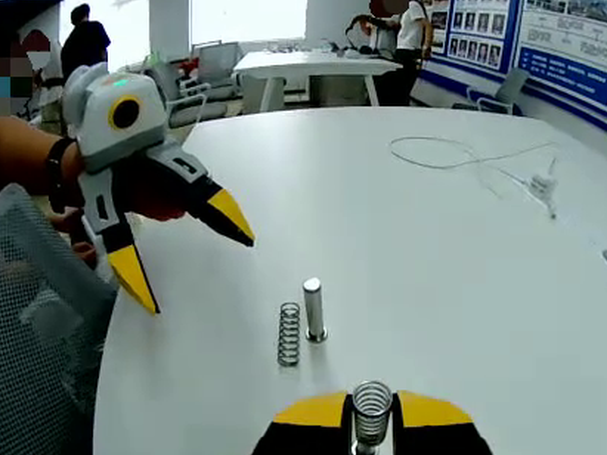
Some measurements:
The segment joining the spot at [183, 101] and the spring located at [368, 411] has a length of 8.2 ft.
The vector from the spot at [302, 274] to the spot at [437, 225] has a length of 0.6 ft.
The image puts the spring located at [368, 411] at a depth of 0.3 ft.
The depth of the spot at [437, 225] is 1.1 ft.
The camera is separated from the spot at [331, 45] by 9.6 ft.
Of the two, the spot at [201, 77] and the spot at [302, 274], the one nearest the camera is the spot at [302, 274].
